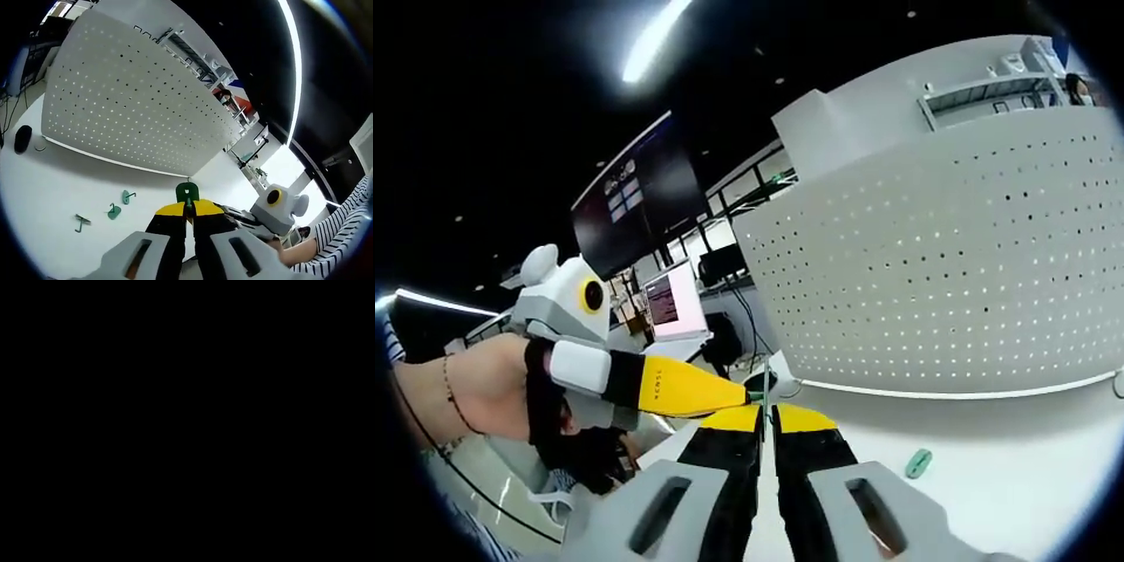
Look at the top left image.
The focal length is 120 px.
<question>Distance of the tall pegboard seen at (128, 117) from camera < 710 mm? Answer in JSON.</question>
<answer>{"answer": true}</answer>
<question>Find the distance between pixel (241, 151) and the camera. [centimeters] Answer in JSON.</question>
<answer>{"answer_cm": 497.7}</answer>
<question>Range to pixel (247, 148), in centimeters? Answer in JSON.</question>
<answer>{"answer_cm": 492.1}</answer>
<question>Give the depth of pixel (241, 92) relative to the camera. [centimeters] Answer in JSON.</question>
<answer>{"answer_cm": 384.5}</answer>
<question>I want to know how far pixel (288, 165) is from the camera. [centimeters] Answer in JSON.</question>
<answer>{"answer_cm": 396.8}</answer>
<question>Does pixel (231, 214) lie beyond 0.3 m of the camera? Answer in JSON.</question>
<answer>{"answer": false}</answer>
